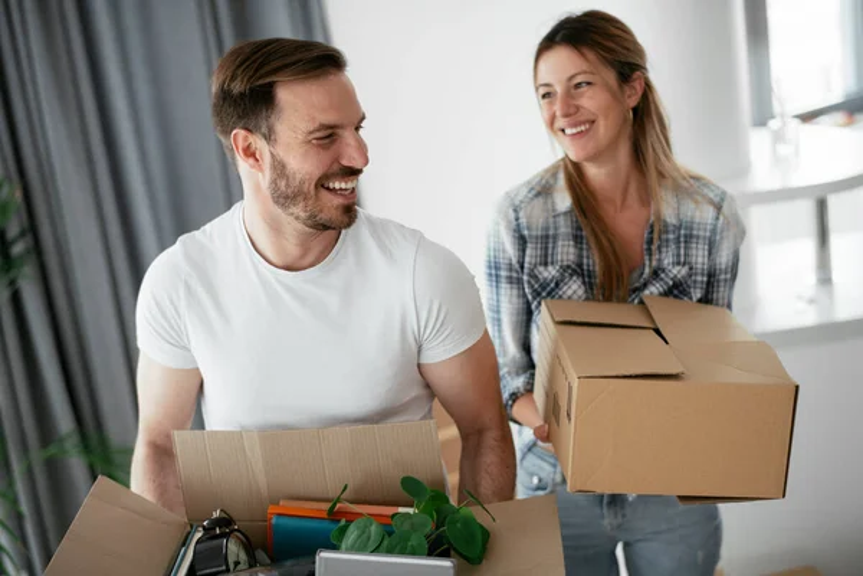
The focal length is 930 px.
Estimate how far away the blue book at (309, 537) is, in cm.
111.8
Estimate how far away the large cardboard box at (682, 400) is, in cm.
123.3
